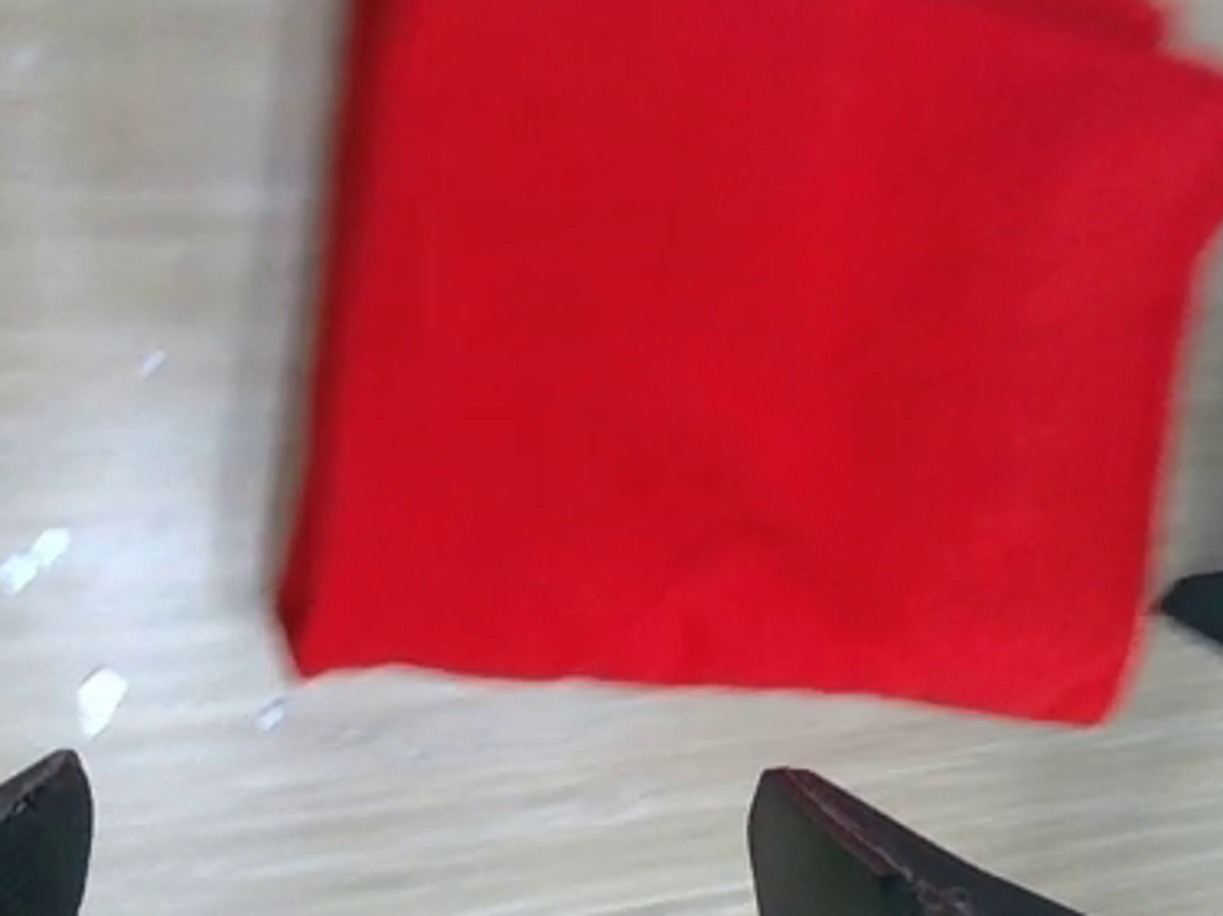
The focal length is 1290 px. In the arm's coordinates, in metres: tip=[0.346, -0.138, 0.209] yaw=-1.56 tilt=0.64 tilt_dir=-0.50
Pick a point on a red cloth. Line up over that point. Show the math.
Red cloth: at (764, 265)
Where the gripper would land: (173, 458)
Error right in the picture ≈ 0.152 m
Error up in the picture ≈ 0.045 m
Picture right, in the arm's axes = (cos(yaw), sin(yaw)) = (cos(-1.56), sin(-1.56)) = (0.011, -1.000)
Picture up, in the arm's axes = (-sin(yaw), cos(yaw)) = (1.000, 0.011)
Move = error right × picture right + error up × picture up = 0.152 × (0.011, -1.000) + 0.045 × (1.000, 0.011) = (0.047, -0.152) m
New position = tip + move = (0.346, -0.138) + (0.047, -0.152) = (0.393, -0.290) m
Length of the move = √(0.047² + (-0.152)²) = 0.159 m
Lined up before moving (within 0.02 m)? 0.159 ≥ 0.02, so no
